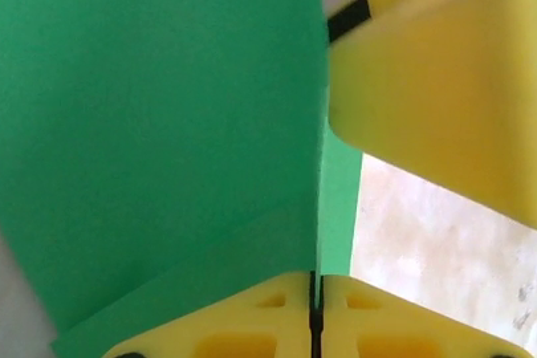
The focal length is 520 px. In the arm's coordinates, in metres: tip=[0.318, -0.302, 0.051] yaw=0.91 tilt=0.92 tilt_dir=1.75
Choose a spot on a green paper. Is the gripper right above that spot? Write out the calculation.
Green paper: pixel (112, 25)
Going straight down, the gripper lands at: (222, 280)
Offset right in the picture: about -0.028 m
Offset up in the picture: about 0.054 m
Picture right, in the arm's axes = (cos(yaw), sin(yaw)) = (cos(0.91), sin(0.91)) = (0.614, 0.790)
Picture up, in the arm's axes = (-sin(yaw), cos(yaw)) = (-0.790, 0.614)
Move = offset right * picture right + offset up * picture up = -0.028 * (0.614, 0.790) + 0.054 * (-0.790, 0.614) = (-0.060, 0.011) m
Target = tip + move = (0.318, -0.302) + (-0.060, 0.011) = (0.258, -0.291) m
Length of the move = sqrt((-0.060)^2 + 0.011^2) = 0.061 m
Lined up (within 0.02 m)? 0.061 >= 0.02, so no
